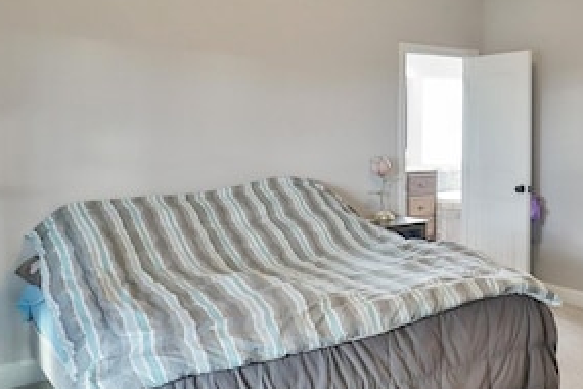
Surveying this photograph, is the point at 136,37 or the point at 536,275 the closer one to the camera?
the point at 136,37

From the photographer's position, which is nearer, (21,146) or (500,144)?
(21,146)

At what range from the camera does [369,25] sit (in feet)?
15.9

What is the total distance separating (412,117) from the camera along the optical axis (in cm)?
737

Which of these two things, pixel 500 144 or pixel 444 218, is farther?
pixel 444 218

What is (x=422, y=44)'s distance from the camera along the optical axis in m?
5.09

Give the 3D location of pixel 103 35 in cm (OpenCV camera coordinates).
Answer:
(-107, -94, 398)

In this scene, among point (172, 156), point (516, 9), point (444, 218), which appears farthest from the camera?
point (444, 218)

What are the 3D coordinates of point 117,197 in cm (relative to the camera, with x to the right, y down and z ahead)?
(-97, -1, 411)

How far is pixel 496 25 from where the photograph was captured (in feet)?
17.4

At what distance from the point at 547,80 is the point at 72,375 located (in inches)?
152

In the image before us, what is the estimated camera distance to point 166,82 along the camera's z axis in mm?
4179

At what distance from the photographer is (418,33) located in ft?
16.6

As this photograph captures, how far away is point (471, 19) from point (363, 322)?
3554 millimetres

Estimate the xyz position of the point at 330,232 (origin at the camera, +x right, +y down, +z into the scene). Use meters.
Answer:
(0.26, 0.22, 4.09)

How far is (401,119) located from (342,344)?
2685 mm

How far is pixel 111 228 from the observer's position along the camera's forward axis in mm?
3837

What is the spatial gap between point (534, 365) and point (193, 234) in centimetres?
200

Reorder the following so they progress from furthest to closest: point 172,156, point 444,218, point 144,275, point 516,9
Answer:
point 444,218
point 516,9
point 172,156
point 144,275

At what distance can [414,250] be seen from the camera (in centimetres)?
361

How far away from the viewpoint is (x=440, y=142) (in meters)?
7.46

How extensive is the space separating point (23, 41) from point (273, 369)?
92.5 inches

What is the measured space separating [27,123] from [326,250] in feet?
5.79
